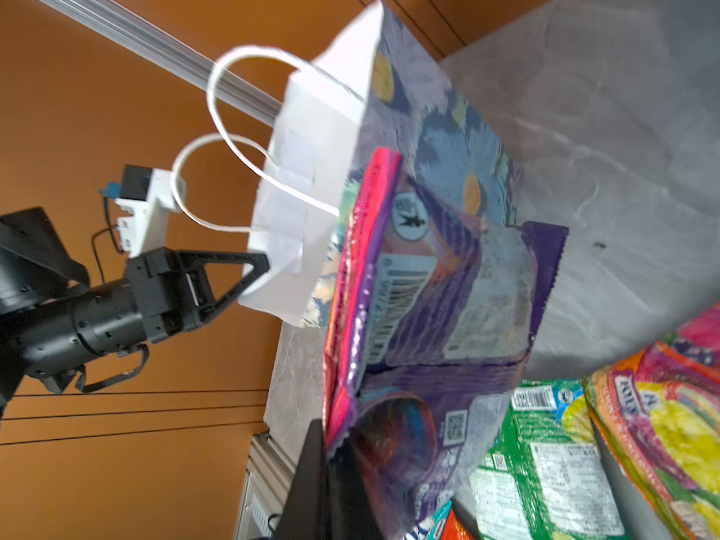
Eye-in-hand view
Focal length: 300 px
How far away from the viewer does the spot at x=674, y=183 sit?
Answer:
295 mm
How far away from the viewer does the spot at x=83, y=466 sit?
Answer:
510 mm
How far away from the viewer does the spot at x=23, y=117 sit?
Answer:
428 mm
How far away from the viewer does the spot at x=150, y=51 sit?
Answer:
530 mm
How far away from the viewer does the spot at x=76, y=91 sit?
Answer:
471 mm
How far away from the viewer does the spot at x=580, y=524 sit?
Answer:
271 mm
